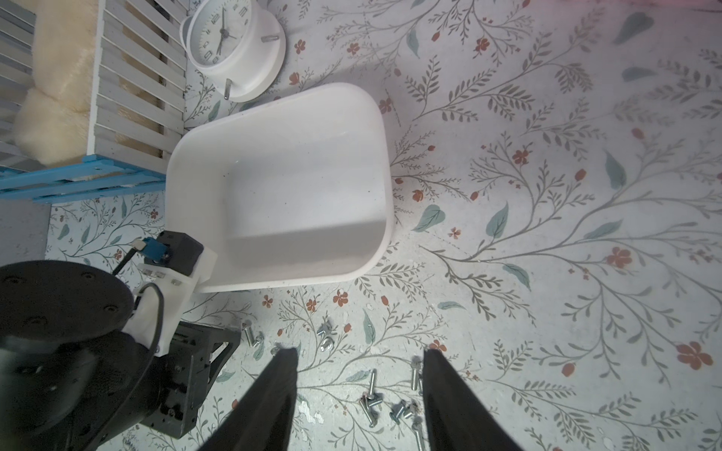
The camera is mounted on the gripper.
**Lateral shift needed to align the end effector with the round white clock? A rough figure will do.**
15 centimeters left

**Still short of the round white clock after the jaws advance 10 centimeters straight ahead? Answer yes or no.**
Yes

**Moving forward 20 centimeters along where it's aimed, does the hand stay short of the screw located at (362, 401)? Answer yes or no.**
No

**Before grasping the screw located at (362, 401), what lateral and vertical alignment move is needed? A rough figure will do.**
0 centimeters right, 18 centimeters down

